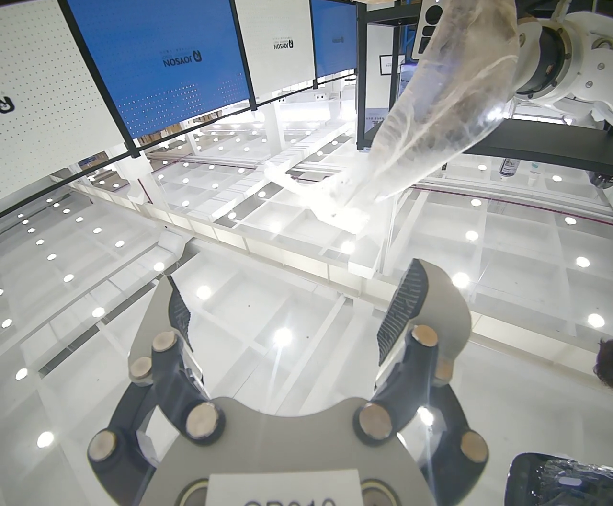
How far are the surface at (246, 91) and the surface at (53, 170) from each other? A rough figure will do. 6 ft.
The surface at (345, 482) to the surface at (92, 41), how far? A rough figure will do. 8 ft.
Checking: how far is the surface at (459, 427) from the surface at (117, 112)? A rough figure will do. 8 ft.
which of the surface at (117, 112) and the surface at (459, 427) does the camera see from farther away The surface at (117, 112).
